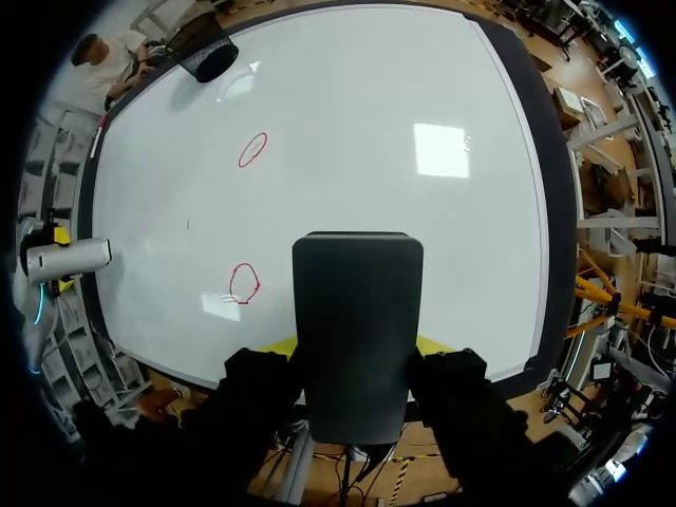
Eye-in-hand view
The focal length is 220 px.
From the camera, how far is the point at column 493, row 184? 0.200 meters
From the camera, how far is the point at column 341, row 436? 0.088 meters
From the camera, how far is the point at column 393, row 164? 0.207 meters
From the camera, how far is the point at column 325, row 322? 0.084 meters
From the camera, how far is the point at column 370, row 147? 0.206 meters
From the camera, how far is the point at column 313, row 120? 0.208 meters
